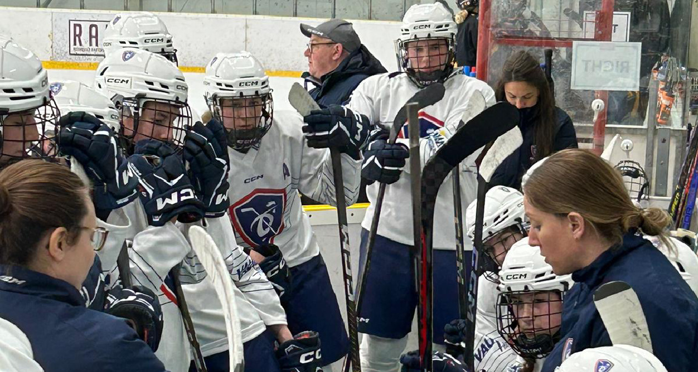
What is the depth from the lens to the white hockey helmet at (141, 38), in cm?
561.3
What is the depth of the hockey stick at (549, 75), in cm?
709.8
